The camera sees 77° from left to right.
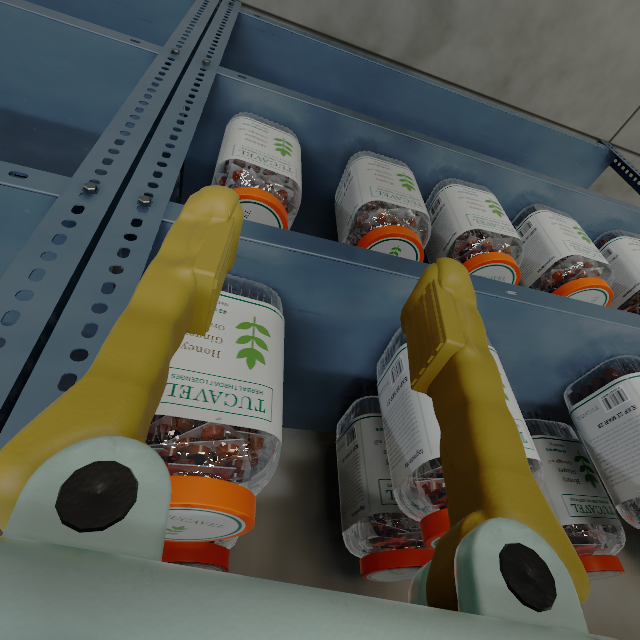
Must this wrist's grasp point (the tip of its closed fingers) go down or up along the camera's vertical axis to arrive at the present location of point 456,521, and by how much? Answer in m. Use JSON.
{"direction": "down", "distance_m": 0.060}

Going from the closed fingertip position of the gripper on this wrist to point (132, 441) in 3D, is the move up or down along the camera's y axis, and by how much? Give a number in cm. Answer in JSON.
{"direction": "down", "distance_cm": 3.6}

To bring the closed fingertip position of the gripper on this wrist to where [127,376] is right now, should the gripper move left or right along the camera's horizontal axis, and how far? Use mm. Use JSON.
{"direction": "left", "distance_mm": 36}

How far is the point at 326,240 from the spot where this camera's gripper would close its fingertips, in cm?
32.4

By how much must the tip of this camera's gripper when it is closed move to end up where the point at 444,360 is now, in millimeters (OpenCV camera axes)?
(31, 29, -26)

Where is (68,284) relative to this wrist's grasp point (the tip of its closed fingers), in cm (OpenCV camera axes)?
(-19.5, -0.9, 17.2)

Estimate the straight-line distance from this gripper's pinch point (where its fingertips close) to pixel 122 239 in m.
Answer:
0.284

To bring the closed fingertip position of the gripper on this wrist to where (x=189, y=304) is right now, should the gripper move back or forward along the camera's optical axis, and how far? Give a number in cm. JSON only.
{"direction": "back", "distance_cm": 3.9}

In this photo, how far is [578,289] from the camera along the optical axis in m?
0.728

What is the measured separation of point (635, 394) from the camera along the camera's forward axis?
0.548 m

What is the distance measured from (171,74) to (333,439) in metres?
0.692

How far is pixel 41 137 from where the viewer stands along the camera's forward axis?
0.721 meters

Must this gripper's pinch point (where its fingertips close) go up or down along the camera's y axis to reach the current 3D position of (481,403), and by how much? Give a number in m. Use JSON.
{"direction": "down", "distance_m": 0.038}

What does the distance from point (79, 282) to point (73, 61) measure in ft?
1.776

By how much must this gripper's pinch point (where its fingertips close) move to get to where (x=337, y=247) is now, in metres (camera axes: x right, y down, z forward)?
(0.017, -0.062, 0.314)

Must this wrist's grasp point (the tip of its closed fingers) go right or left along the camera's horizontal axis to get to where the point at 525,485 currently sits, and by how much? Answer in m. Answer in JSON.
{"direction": "right", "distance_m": 0.037}

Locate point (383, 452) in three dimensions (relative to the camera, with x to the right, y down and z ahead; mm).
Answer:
(92, 192, 581)

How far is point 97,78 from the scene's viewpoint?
0.655 meters

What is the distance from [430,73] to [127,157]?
97.2cm

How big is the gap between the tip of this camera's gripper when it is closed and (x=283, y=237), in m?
0.305
